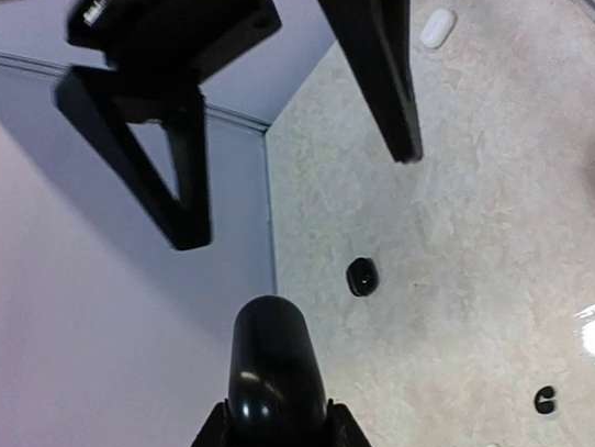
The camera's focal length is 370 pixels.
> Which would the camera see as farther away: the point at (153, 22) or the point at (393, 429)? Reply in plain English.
Looks like the point at (393, 429).
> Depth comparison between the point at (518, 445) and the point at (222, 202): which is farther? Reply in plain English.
It would be the point at (222, 202).
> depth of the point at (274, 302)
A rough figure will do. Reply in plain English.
That's 12 cm.
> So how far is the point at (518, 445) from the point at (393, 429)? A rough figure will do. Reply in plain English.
About 18 cm, straight-line.
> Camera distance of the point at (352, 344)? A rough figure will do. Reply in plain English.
It's roughly 53 cm from the lens.
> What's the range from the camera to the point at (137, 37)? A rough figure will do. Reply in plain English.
The point at (137, 37) sits about 12 cm away.
